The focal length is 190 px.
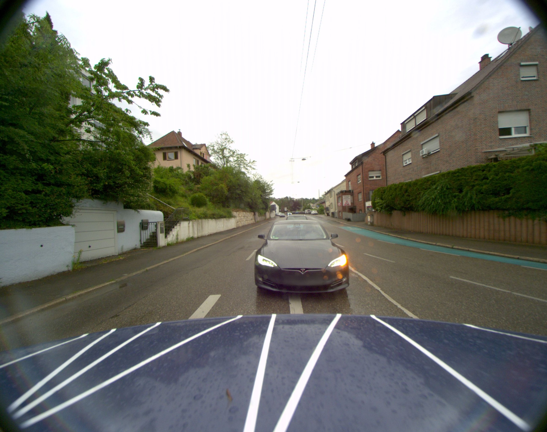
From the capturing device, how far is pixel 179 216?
14.1 m

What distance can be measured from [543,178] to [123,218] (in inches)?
753

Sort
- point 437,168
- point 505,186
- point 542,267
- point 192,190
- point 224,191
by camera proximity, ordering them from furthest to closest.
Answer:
point 192,190 > point 224,191 > point 437,168 > point 505,186 > point 542,267

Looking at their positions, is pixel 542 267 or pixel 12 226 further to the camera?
pixel 542 267

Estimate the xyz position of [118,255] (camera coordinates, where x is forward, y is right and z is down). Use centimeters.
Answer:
(941, -765, 185)

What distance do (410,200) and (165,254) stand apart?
1601cm

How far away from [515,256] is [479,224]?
372 cm

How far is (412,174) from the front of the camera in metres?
17.8

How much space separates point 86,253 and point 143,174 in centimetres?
414

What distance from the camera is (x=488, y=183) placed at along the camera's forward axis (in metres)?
9.58

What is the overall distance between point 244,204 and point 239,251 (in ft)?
84.3

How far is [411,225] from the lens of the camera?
47.9ft

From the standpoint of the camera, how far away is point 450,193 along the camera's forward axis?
11.0 meters

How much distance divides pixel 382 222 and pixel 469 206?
8514 mm

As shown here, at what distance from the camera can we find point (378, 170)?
2796 cm

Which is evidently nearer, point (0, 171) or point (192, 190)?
point (0, 171)

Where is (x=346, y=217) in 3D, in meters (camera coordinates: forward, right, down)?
(31.60, 11.85, -0.17)

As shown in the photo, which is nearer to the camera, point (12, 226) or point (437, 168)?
point (12, 226)

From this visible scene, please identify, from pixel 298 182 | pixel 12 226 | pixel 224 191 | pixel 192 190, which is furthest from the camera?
pixel 298 182

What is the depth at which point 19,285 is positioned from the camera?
5.10 meters

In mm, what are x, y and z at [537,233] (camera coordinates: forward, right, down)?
(8574, 11731, 677)

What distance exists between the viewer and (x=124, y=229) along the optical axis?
979 centimetres

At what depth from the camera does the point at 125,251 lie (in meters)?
9.80
